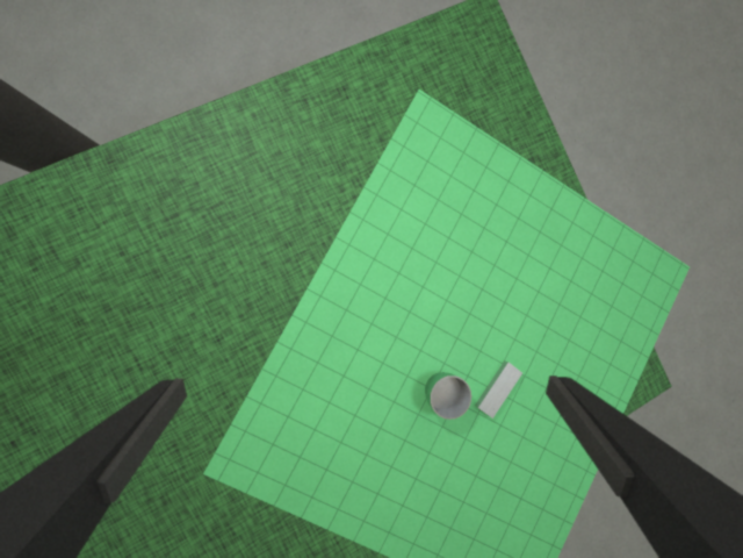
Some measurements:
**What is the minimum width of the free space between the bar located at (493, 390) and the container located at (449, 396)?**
25 mm.

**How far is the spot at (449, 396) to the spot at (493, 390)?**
57 mm.

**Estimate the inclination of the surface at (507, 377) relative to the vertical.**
89°.

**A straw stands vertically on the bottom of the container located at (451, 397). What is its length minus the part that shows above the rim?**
24 mm.

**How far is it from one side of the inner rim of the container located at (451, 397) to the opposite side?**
46 mm.

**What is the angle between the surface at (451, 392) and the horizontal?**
0°.

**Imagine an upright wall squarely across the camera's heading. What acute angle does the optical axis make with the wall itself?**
9°.

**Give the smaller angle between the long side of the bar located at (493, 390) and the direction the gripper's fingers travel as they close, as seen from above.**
53°.

